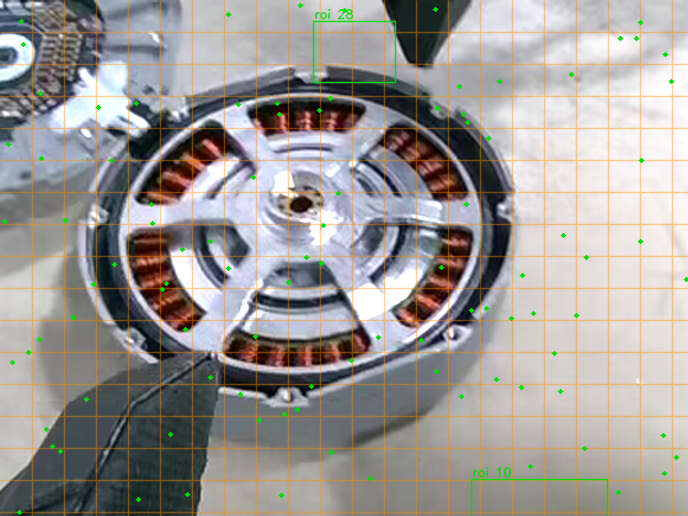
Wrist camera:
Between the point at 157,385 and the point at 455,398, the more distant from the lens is the point at 455,398.
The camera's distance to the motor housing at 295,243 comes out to 15 centimetres.
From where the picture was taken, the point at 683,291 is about 17 centimetres away.
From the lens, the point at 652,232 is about 18 centimetres away.
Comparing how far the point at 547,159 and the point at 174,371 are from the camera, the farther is the point at 547,159.
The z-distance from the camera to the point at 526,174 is 19 centimetres.
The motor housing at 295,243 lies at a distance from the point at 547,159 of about 8 centimetres.
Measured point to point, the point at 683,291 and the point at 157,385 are 13 centimetres apart.
